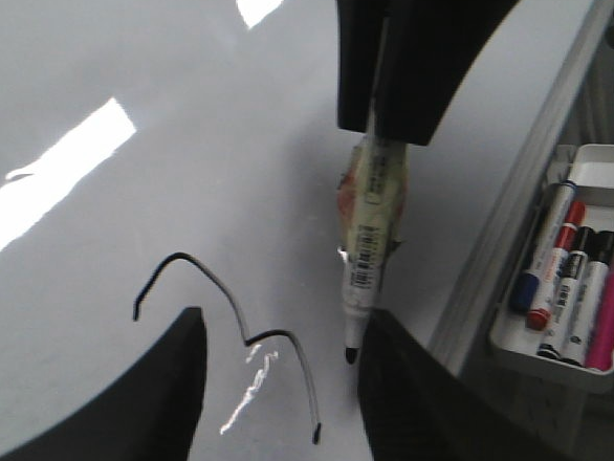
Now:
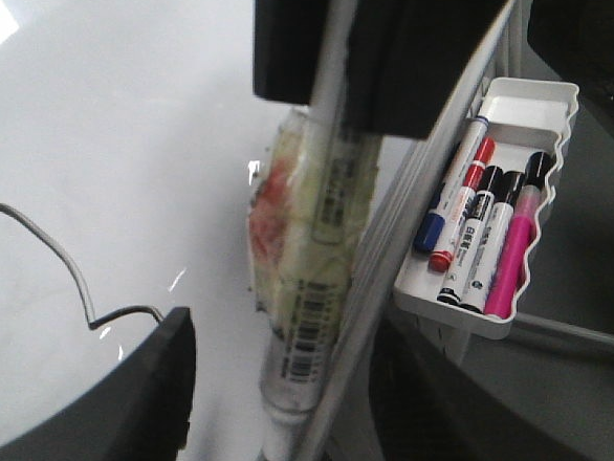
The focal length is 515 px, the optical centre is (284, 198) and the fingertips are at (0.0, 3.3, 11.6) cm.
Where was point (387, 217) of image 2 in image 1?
[475, 270]
